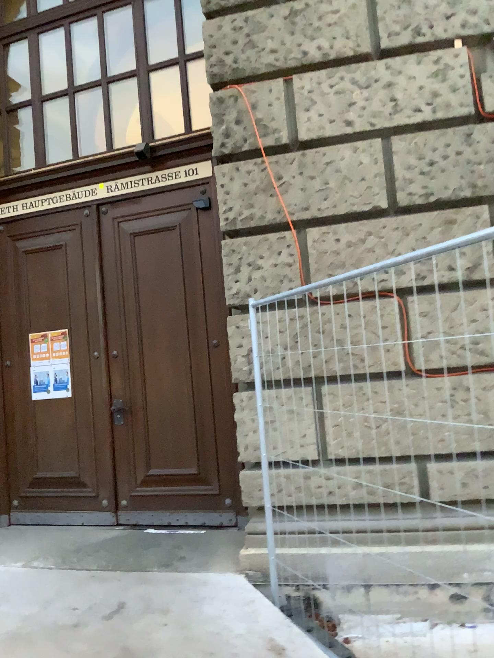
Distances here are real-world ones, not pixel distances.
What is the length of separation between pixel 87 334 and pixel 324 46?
2.97m

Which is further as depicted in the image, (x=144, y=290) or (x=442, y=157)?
(x=144, y=290)

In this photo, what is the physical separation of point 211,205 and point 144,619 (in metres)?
2.96

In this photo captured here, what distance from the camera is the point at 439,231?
131 inches

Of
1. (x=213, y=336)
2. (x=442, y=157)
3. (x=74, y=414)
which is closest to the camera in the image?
(x=442, y=157)

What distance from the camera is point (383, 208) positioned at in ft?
11.1

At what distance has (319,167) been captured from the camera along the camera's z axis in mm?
3490

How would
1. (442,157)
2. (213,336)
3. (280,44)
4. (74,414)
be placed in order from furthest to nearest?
1. (74,414)
2. (213,336)
3. (280,44)
4. (442,157)

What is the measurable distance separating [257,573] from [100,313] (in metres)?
2.54

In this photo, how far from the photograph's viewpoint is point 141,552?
3838 mm

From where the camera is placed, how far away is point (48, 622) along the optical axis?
117 inches

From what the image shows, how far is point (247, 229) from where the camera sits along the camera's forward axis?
11.7 feet

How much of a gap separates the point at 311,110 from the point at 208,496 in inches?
118

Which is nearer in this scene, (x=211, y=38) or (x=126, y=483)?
(x=211, y=38)

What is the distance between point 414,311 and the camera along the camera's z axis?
3.12 metres

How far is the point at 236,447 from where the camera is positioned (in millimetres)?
3674

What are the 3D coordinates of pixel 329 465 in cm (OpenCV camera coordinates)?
(47, 81, 310)

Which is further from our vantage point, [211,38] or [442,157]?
[211,38]

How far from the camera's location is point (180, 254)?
454 centimetres

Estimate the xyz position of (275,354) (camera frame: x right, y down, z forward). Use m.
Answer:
(0.17, 0.19, 3.19)

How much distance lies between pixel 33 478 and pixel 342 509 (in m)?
3.01

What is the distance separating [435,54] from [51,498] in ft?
15.1

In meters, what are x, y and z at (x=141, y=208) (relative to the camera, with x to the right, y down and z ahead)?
(-0.90, -0.98, 4.70)
